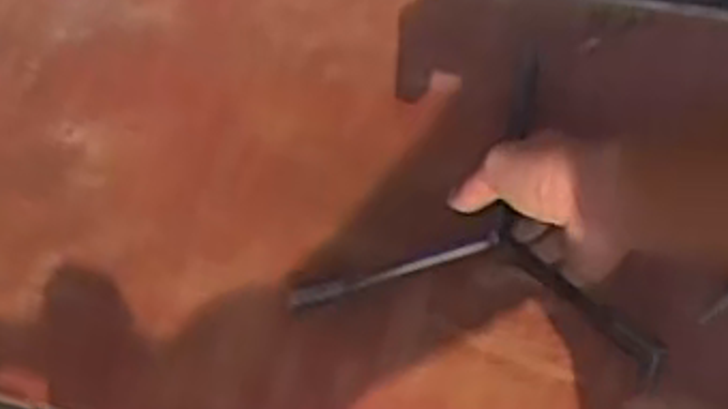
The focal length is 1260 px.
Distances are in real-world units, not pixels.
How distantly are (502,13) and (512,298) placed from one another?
8.17 inches

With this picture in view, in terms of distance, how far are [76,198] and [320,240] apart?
0.17 meters

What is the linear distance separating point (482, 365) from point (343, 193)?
16.2cm

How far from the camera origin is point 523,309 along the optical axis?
2.524 ft

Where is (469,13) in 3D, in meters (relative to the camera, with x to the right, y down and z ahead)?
(0.072, -0.129, 0.864)

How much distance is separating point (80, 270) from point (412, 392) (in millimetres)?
237

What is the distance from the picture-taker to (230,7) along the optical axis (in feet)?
3.01

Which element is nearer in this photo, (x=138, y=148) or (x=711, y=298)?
(x=711, y=298)

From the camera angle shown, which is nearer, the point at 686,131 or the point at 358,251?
the point at 686,131

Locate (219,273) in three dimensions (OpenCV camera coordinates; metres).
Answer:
(-0.091, 0.043, 0.804)

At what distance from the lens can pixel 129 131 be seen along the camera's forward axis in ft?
2.86

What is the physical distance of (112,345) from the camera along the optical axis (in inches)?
31.35

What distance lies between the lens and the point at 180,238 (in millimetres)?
822

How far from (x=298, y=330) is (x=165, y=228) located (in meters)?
0.12

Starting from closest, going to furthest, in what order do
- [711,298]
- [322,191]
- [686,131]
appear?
[686,131] → [711,298] → [322,191]

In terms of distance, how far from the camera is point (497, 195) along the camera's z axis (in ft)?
2.20

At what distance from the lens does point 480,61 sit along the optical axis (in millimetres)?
854

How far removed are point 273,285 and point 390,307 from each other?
0.08m

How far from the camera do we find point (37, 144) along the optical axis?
0.89 m

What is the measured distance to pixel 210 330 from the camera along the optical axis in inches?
30.81

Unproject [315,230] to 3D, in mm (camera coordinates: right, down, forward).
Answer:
(-31, 17, 829)

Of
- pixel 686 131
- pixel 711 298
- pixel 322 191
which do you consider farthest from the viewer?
pixel 322 191

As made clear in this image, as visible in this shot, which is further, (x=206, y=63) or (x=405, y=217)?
(x=206, y=63)
